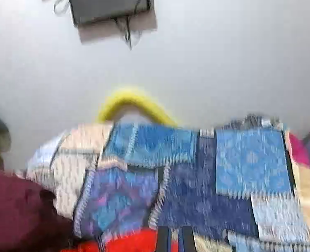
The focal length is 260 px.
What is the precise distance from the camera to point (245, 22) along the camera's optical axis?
1.211m

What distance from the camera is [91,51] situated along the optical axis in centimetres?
133.6

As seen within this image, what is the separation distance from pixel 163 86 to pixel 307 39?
86.7 cm

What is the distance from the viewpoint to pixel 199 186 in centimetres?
58.2

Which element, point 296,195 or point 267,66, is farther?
point 267,66

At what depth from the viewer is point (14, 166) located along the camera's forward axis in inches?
66.10

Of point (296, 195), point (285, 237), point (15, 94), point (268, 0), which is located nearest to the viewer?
point (285, 237)

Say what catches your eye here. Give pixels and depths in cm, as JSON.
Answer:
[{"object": "blue patchwork bedspread", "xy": [218, 170], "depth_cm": 61.2}, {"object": "white wall", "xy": [281, 21], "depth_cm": 118.1}]

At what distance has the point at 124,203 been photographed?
1.635 ft

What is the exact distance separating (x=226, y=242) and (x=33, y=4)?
58.49 inches

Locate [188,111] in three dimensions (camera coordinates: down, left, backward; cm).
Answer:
(-8.4, -18.9, -144.1)

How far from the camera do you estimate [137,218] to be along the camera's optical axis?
1.443 ft

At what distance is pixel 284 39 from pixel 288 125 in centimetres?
52.9

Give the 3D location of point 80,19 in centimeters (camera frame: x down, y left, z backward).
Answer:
(-56.2, 38.3, -120.3)

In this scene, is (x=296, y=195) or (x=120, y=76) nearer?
(x=296, y=195)

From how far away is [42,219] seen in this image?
0.965 feet

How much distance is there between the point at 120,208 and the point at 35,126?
128.9cm

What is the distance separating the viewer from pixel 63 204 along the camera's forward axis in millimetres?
554
